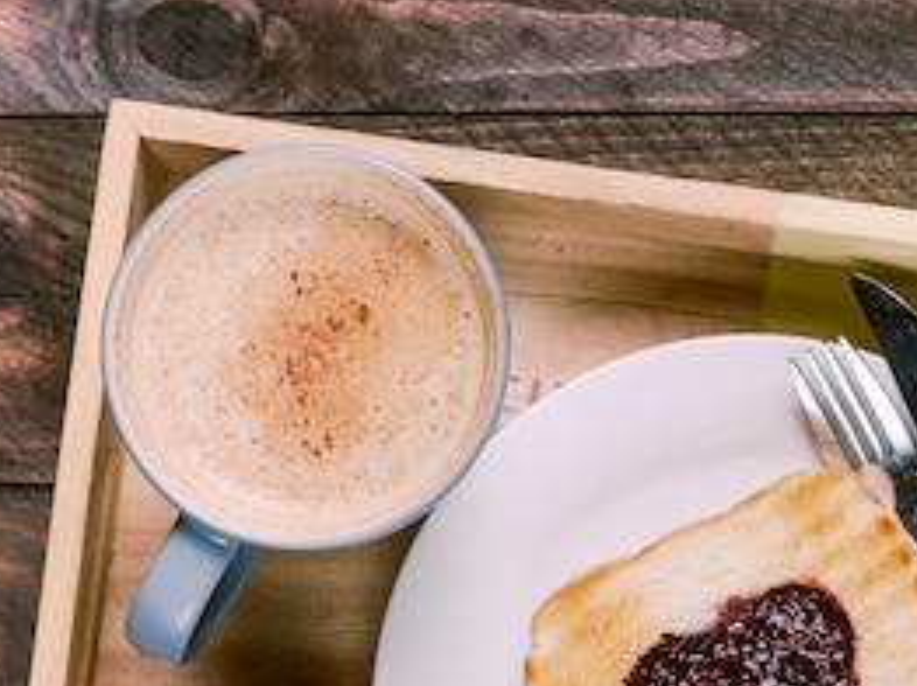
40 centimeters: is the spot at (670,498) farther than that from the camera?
yes
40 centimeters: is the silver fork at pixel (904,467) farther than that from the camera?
yes
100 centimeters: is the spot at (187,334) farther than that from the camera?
no
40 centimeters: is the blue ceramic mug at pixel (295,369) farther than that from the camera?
yes
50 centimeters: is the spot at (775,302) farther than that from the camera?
yes
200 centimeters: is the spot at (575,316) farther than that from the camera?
no
